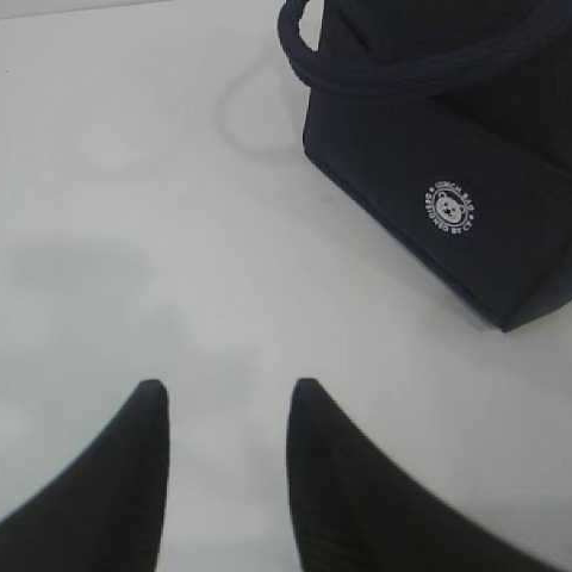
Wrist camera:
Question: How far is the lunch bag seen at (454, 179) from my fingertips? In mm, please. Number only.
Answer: 272

